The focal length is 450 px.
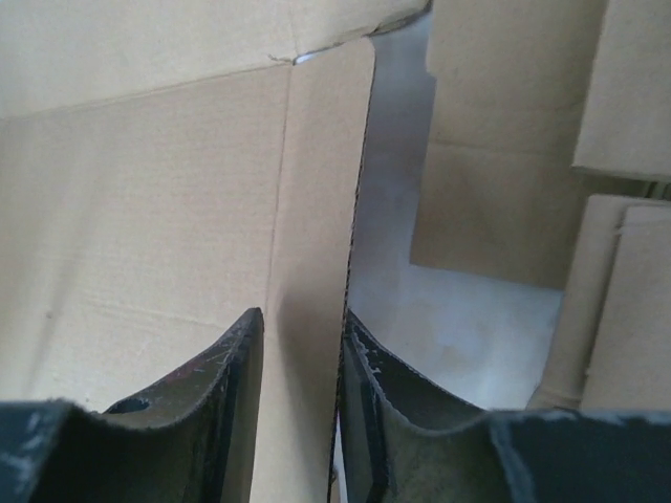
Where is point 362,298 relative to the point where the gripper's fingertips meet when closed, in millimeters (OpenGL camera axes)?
(23, 3, -34)

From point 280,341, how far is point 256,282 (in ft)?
0.09

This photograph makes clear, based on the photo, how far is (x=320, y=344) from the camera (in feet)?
0.46

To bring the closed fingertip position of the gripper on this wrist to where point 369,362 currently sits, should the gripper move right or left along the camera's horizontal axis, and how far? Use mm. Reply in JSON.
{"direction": "right", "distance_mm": 19}

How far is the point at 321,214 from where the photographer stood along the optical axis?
0.480 feet

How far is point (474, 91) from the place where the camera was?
122 mm

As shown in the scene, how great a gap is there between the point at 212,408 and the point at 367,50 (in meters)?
0.11

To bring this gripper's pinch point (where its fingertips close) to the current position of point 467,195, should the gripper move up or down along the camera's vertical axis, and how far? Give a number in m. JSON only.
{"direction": "up", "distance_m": 0.038}

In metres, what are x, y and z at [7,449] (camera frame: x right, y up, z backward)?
(-0.023, -0.014, -0.030)

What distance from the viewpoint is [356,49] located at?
14.1 cm

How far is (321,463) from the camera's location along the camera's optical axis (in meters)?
0.14

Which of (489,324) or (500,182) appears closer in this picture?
(500,182)

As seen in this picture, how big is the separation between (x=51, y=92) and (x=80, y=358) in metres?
0.15

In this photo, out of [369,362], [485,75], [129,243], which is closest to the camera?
[369,362]

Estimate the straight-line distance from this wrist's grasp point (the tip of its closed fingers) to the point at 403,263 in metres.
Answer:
0.05

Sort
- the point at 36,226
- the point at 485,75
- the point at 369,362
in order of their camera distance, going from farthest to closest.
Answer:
the point at 36,226 > the point at 485,75 > the point at 369,362

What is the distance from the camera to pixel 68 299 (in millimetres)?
232

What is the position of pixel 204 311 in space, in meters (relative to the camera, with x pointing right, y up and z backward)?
(-0.054, -0.025, -0.185)

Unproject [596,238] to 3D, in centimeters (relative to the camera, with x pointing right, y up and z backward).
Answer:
(5.8, 0.3, -10.4)

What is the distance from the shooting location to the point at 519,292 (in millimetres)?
151

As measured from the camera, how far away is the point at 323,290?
5.61 inches

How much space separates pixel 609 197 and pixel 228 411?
9.1cm

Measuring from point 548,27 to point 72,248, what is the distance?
9.09 inches

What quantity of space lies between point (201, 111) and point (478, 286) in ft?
0.43

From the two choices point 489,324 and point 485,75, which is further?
point 489,324

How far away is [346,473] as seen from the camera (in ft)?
0.36

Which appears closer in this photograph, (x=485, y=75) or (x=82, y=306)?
(x=485, y=75)
